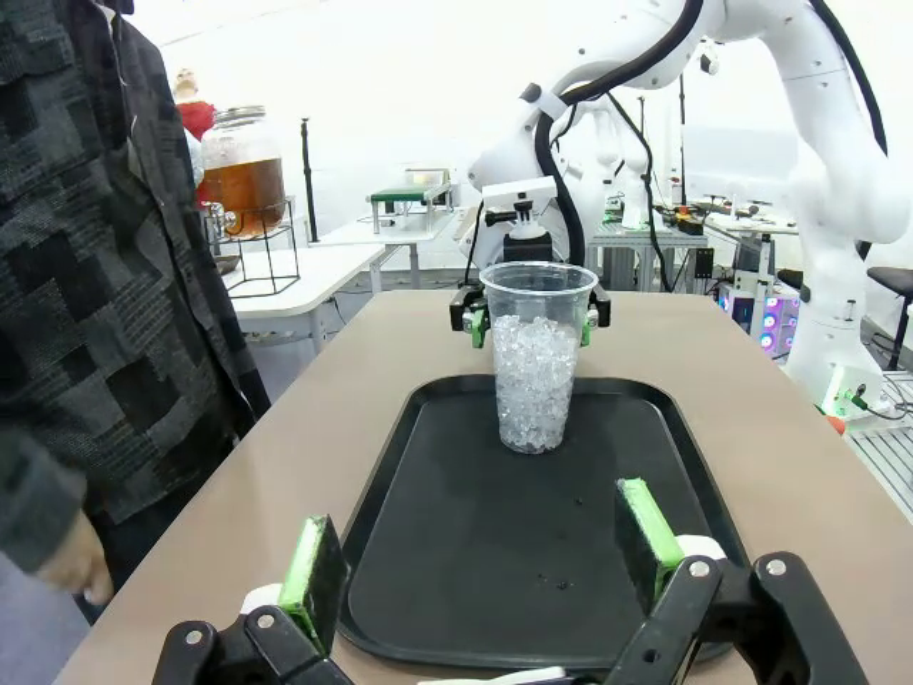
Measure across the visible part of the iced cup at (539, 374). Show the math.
Physical span ≈ 15.9 cm
Edges: (539, 263), (539, 453)
Span in pixels = 453 - 263 = 190 px
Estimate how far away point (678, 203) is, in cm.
276.9
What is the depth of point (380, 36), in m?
3.238
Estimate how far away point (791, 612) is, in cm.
7.6
